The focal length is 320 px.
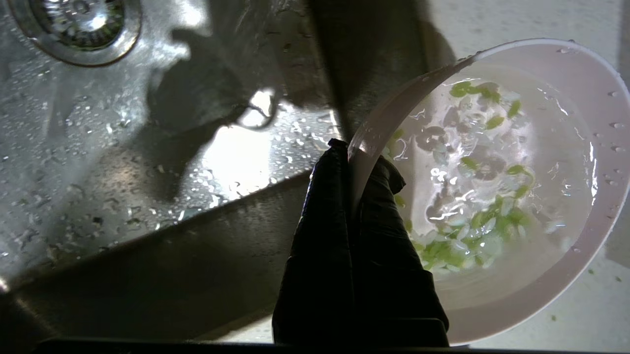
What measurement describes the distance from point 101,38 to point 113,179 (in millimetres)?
158

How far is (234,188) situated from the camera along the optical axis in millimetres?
426

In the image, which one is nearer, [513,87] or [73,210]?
[513,87]

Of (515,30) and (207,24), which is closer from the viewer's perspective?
(515,30)

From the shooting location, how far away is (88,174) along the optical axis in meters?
0.379

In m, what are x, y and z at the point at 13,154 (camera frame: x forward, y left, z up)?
(0.350, 0.334, 0.030)

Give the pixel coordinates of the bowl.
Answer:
(472,197)

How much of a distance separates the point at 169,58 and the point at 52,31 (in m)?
0.109

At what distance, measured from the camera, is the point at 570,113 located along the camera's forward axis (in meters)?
0.158

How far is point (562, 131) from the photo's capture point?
0.533ft

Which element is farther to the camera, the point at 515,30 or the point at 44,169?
the point at 44,169

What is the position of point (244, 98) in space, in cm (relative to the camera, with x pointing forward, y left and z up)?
(39.3, 8.8, 10.2)

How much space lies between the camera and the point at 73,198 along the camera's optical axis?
38.3cm

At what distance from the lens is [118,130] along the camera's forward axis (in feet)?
1.213

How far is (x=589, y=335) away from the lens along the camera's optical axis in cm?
44.4

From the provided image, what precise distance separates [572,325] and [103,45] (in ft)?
2.170

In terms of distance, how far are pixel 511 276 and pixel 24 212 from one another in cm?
49.4

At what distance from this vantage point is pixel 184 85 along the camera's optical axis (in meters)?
0.371
